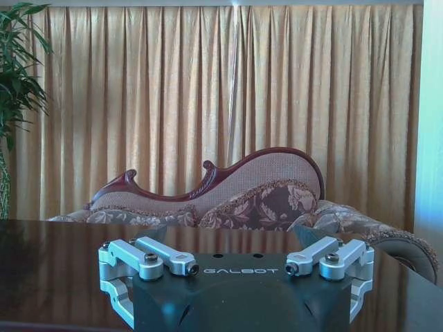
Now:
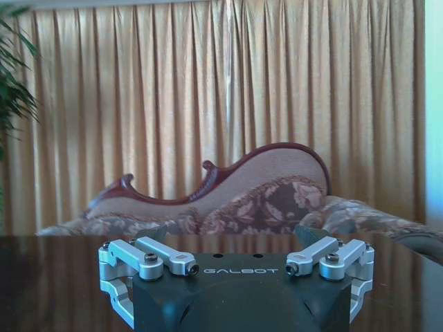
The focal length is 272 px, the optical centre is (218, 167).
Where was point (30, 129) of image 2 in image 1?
[38, 122]
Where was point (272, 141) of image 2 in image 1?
[271, 145]
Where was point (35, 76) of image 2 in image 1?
[46, 71]
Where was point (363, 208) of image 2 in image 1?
[352, 213]
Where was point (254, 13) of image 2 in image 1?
[260, 20]
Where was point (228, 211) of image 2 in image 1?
[225, 210]
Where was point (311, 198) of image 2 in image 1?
[303, 202]
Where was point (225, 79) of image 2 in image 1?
[229, 83]
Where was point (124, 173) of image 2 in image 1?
[127, 168]
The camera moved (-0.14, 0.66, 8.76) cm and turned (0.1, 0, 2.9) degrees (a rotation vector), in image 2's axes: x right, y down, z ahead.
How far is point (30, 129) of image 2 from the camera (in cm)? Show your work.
Same point in image 1: (38, 122)
Lens distortion: small
With the camera's turn undone = (38, 122) rotated by (-0.1, 0, -2.9) degrees = (36, 132)
Disparity in x = 36 - 30 = 6 px, too small to triangulate
Depth ≈ 243.8 cm
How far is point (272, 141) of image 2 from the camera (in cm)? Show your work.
Same point in image 1: (271, 145)
Lens distortion: small
With the camera's turn undone = (271, 145) rotated by (-0.1, 0, -2.9) degrees = (270, 143)
Disparity in x = 270 - 272 = -2 px, too small to triangulate
Depth ≈ 237.8 cm
